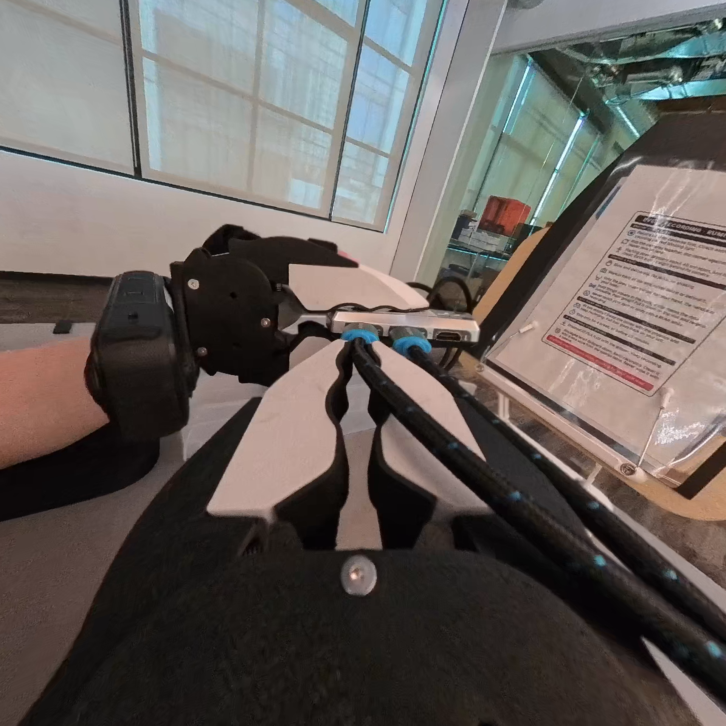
[INFO] the surface at column 18, row 286 observed depth: 194 centimeters
[INFO] viewer distance to the surface at column 564, row 187: 490 centimeters
[INFO] sensor-to-surface at column 77, row 222 distance: 202 centimeters
[INFO] front-most of the surface at column 296, row 316, the surface at column 120, row 294: the surface at column 120, row 294
[INFO] farther one between the surface at column 715, row 22 and the surface at column 210, row 713: the surface at column 715, row 22
[INFO] 3D distance between the surface at column 120, row 294 and the surface at column 210, row 713: 15 centimeters
